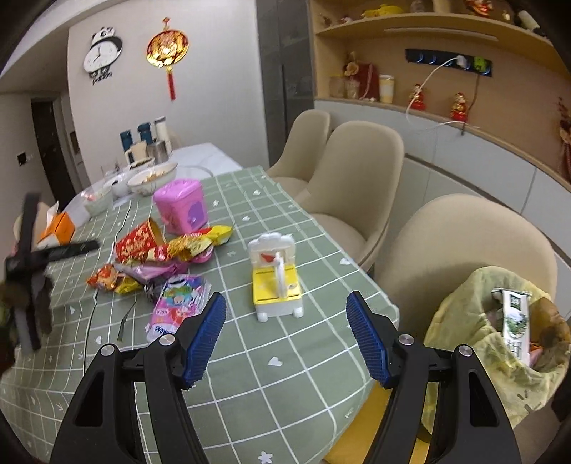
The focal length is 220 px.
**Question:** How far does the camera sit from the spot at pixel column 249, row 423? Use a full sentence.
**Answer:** In camera coordinates, the spot at pixel column 249, row 423 has a depth of 15.4 centimeters.

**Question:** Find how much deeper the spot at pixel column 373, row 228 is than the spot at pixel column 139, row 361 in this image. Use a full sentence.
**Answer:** Along the optical axis, the spot at pixel column 373, row 228 lies beyond the spot at pixel column 139, row 361 by 74.0 centimeters.

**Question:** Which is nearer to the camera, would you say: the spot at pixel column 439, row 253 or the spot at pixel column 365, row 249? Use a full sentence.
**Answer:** Checking the spot at pixel column 439, row 253 against the spot at pixel column 365, row 249, the one with less depth is the spot at pixel column 439, row 253.

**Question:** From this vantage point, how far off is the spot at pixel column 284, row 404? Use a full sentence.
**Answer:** The spot at pixel column 284, row 404 has a depth from the camera of 17.0 centimeters.

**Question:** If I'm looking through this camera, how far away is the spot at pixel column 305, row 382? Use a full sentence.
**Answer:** The picture puts the spot at pixel column 305, row 382 at a depth of 18.8 centimeters.

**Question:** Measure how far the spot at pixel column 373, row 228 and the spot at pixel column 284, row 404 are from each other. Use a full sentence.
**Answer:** The distance from the spot at pixel column 373, row 228 to the spot at pixel column 284, row 404 is 74.4 centimeters.

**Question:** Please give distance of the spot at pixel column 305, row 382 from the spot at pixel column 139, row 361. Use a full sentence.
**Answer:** A string stretched from the spot at pixel column 305, row 382 to the spot at pixel column 139, row 361 would measure 17.6 centimeters.

